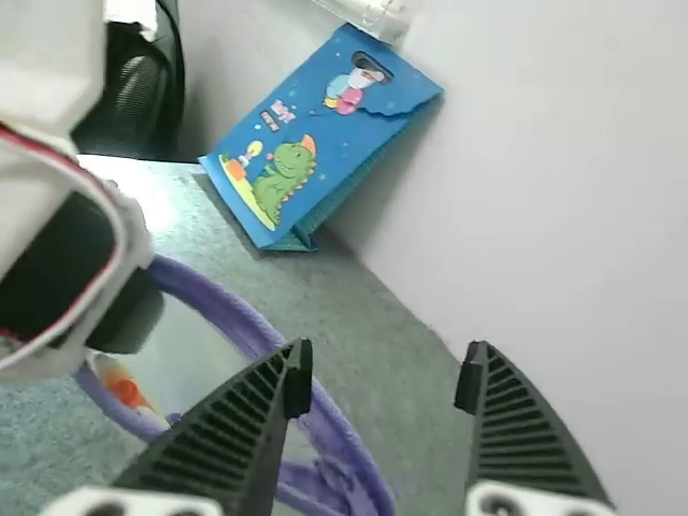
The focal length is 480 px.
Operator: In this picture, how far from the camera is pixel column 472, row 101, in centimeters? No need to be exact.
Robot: 48
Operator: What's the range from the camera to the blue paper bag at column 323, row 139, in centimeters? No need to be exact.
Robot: 53
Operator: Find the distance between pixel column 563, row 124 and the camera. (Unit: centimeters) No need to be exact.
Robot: 42
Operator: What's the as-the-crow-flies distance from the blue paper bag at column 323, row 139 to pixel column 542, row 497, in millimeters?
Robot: 489
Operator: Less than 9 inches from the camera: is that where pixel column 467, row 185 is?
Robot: no
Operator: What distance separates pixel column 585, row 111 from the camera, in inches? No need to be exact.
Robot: 16
